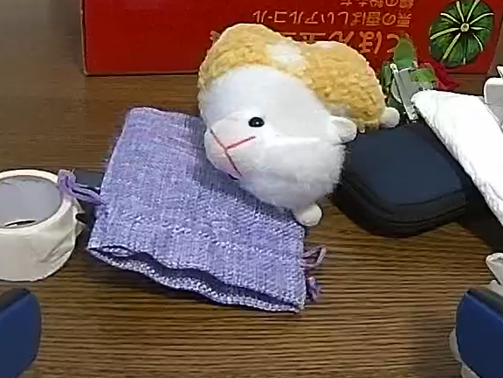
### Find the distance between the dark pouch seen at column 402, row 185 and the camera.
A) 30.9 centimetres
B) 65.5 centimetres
A

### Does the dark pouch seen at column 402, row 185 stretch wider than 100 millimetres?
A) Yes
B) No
B

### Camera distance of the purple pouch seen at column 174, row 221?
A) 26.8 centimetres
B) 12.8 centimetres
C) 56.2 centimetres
A

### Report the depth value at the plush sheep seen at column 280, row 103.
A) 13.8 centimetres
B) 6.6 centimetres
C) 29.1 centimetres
C

